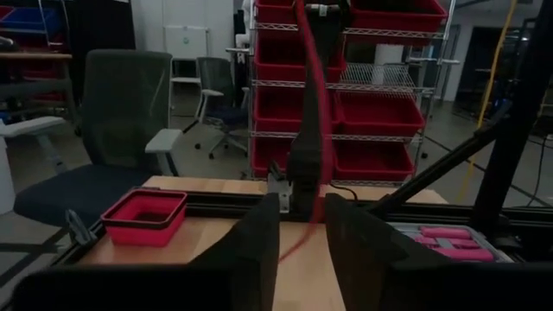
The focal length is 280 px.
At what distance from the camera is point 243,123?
2993 millimetres

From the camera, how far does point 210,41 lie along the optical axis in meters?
4.194

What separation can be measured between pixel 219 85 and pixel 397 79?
6.255ft

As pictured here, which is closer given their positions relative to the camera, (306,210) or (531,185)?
(306,210)

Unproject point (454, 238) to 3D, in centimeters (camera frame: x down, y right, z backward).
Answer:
(14.6, 31.9, -50.0)

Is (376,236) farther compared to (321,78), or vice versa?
(321,78)

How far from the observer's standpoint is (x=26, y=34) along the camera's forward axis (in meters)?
3.600

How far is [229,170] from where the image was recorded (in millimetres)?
2698

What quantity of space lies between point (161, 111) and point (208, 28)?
3.319 m

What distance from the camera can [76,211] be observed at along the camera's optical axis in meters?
1.028

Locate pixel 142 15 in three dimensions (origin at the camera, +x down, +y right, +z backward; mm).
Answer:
(-2124, -2024, -4119)

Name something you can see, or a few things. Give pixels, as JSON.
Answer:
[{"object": "cord", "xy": [323, 104]}]

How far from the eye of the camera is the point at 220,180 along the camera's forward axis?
0.727m

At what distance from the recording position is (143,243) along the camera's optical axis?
1.531ft

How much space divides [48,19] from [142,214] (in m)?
4.466

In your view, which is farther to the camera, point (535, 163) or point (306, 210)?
point (535, 163)

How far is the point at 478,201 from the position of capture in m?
0.554

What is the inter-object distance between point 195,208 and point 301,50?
1.516 m
